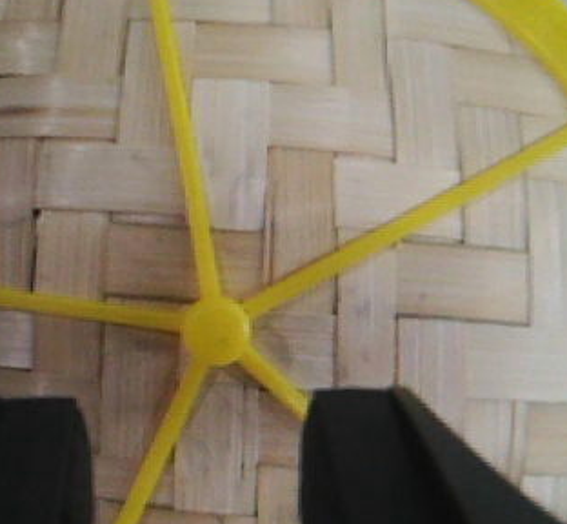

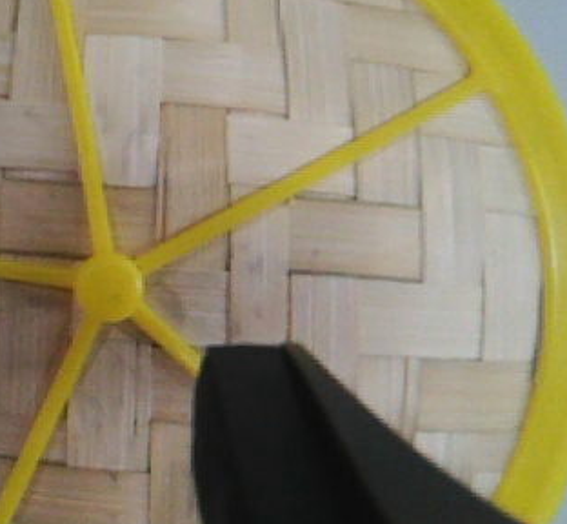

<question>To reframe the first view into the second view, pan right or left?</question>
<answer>Right.</answer>
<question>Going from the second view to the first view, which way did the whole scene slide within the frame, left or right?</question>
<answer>Right.</answer>
